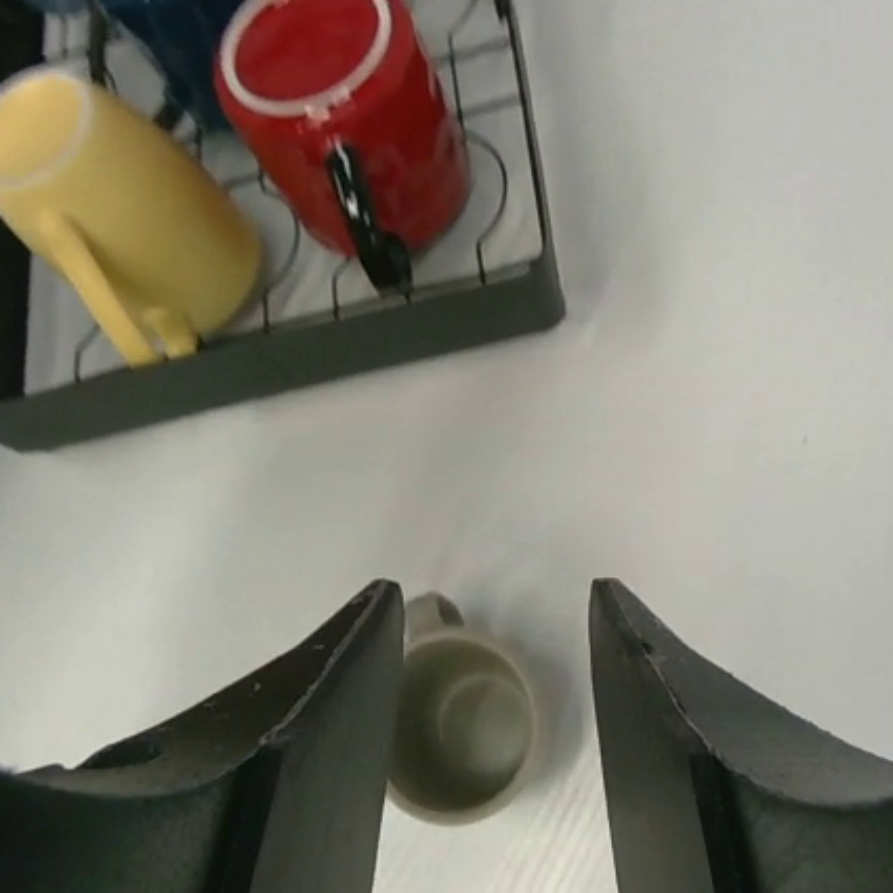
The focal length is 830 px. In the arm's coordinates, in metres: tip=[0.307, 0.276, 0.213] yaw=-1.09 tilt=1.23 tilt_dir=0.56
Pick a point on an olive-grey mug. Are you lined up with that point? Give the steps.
Olive-grey mug: pixel (463, 715)
Going straight down, the gripper lands at: (613, 697)
Error right in the picture ~ -0.060 m
Error up in the picture ~ -0.006 m
Picture right, in the arm's axes = (cos(yaw), sin(yaw)) = (cos(-1.09), sin(-1.09)) = (0.462, -0.887)
Picture up, in the arm's axes = (-sin(yaw), cos(yaw)) = (0.887, 0.462)
Move = error right * picture right + error up * picture up = -0.060 * (0.462, -0.887) + (-0.006) * (0.887, 0.462) = (-0.033, 0.050) m
Target = tip + move = (0.307, 0.276) + (-0.033, 0.050) = (0.274, 0.326) m
Distance to move = sqrt((-0.033)**2 + 0.050**2) = 0.060 m
Lined up (within 0.02 m)? 0.060 >= 0.02, so no
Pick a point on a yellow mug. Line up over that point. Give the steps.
Yellow mug: pixel (118, 192)
Going straight down, the gripper lands at: (613, 697)
Error right in the picture ~ -0.172 m
Error up in the picture ~ 0.185 m
Picture right, in the arm's axes = (cos(yaw), sin(yaw)) = (cos(-1.09), sin(-1.09)) = (0.462, -0.887)
Picture up, in the arm's axes = (-sin(yaw), cos(yaw)) = (0.887, 0.462)
Move = error right * picture right + error up * picture up = -0.172 * (0.462, -0.887) + 0.185 * (0.887, 0.462) = (0.085, 0.238) m
Target = tip + move = (0.307, 0.276) + (0.085, 0.238) = (0.392, 0.514) m
Distance to move = sqrt(0.085**2 + 0.238**2) = 0.253 m
Lined up already (within 0.02 m)? 0.253 >= 0.02, so no
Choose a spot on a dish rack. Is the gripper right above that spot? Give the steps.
Dish rack: pixel (265, 358)
Going straight down, the gripper lands at: (613, 697)
Error right in the picture ~ -0.135 m
Error up in the picture ~ 0.138 m
Picture right, in the arm's axes = (cos(yaw), sin(yaw)) = (cos(-1.09), sin(-1.09)) = (0.462, -0.887)
Picture up, in the arm's axes = (-sin(yaw), cos(yaw)) = (0.887, 0.462)
Move = error right * picture right + error up * picture up = -0.135 * (0.462, -0.887) + 0.138 * (0.887, 0.462) = (0.060, 0.184) m
Target = tip + move = (0.307, 0.276) + (0.060, 0.184) = (0.367, 0.460) m
Distance to move = sqrt(0.060**2 + 0.184**2) = 0.194 m
Lined up (within 0.02 m)? 0.194 >= 0.02, so no
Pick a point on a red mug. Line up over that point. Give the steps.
Red mug: pixel (349, 108)
Going straight down, the gripper lands at: (613, 697)
Error right in the picture ~ -0.077 m
Error up in the picture ~ 0.206 m
Picture right, in the arm's axes = (cos(yaw), sin(yaw)) = (cos(-1.09), sin(-1.09)) = (0.462, -0.887)
Picture up, in the arm's axes = (-sin(yaw), cos(yaw)) = (0.887, 0.462)
Move = error right * picture right + error up * picture up = -0.077 * (0.462, -0.887) + 0.206 * (0.887, 0.462) = (0.147, 0.163) m
Target = tip + move = (0.307, 0.276) + (0.147, 0.163) = (0.454, 0.439) m
Distance to move = sqrt(0.147**2 + 0.163**2) = 0.219 m
Lined up already (within 0.02 m)? 0.219 >= 0.02, so no
